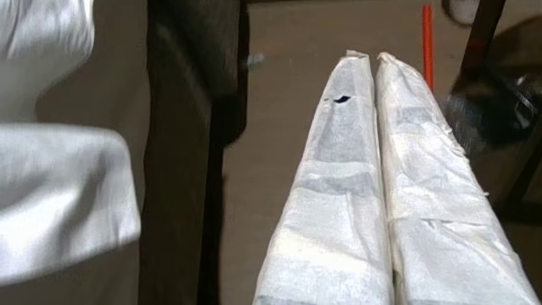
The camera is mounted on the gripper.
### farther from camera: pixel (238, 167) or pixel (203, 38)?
The more distant is pixel (238, 167).

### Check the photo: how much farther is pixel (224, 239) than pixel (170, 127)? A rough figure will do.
Pixel (224, 239) sits 0.24 m further back.

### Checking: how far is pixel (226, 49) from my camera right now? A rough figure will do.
Somewhere near 0.70 m.

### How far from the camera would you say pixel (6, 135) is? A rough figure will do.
That's 0.23 m.

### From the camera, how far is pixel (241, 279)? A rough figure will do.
Somewhere near 0.76 m.

